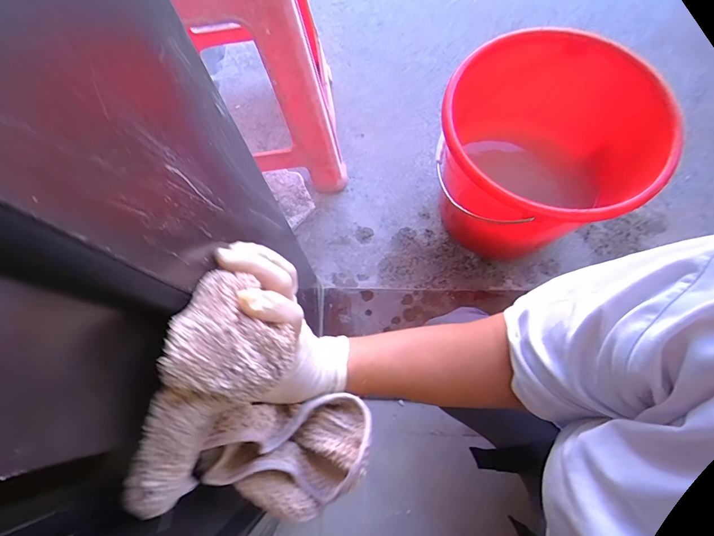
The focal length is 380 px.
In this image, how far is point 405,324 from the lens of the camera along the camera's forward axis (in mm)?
760

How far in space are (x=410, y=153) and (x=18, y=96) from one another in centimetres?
86.9

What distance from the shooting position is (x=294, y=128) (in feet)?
2.309

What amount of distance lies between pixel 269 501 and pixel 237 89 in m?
0.990

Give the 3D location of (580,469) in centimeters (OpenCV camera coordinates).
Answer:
(14.5, 13.0, 24.6)

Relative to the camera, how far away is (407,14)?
3.525 ft

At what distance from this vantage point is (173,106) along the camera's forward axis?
0.202 meters

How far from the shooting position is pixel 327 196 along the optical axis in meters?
0.880

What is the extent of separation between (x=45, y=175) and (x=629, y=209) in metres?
0.609

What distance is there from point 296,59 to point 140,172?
494 millimetres

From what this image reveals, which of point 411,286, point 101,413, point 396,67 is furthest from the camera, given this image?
point 396,67

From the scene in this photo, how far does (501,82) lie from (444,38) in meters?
0.412

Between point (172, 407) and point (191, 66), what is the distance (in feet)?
0.624

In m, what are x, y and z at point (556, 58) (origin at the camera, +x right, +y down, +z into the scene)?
(0.336, -0.351, 0.640)

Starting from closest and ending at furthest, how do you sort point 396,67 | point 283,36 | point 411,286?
point 283,36, point 411,286, point 396,67

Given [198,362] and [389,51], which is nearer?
[198,362]

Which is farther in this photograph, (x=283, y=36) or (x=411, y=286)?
(x=411, y=286)

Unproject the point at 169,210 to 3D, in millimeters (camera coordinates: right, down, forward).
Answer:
(-98, -30, 199)

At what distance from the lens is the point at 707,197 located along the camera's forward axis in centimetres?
82.6

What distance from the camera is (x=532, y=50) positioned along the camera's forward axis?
2.010ft

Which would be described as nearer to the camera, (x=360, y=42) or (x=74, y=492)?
(x=74, y=492)

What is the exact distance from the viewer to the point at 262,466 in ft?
0.964

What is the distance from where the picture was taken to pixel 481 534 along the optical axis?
0.690 metres
